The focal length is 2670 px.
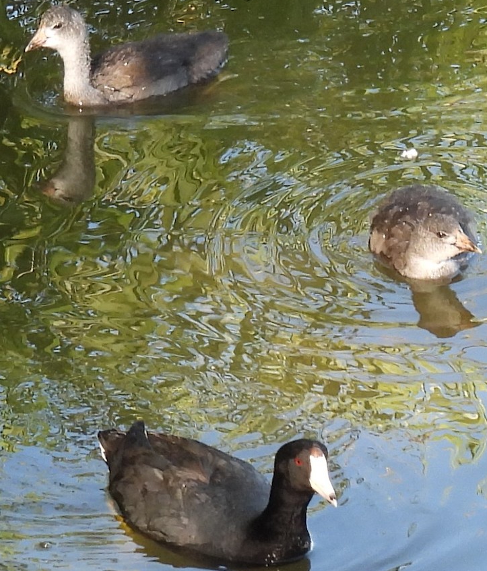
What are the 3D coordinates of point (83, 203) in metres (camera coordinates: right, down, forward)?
(-1.08, -0.55, 18.03)

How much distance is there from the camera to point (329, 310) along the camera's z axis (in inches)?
615

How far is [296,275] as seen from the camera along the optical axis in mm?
16315

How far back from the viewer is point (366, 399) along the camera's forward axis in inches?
546

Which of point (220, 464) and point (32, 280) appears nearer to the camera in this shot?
point (220, 464)

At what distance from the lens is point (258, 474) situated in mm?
12744

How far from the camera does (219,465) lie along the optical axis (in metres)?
12.4

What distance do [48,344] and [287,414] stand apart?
1806 millimetres

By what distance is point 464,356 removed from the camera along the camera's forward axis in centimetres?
1482

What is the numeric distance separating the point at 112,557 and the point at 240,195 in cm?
635

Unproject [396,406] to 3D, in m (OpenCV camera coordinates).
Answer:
(0.79, 0.62, 13.78)

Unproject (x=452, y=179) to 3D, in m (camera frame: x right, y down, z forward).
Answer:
(1.44, -0.73, 18.41)

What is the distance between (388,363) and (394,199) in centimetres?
270

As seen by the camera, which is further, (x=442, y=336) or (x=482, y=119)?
(x=482, y=119)

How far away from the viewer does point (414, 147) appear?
1908 cm

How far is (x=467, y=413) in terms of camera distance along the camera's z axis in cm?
1365

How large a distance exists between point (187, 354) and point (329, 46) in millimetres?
7853

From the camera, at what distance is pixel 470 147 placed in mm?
19027

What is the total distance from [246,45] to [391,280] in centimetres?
614

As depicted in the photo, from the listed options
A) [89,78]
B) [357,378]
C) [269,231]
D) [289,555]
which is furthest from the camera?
[89,78]

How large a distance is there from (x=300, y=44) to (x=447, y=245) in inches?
249

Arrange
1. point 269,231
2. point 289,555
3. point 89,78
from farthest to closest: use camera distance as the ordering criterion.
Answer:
point 89,78 > point 269,231 > point 289,555
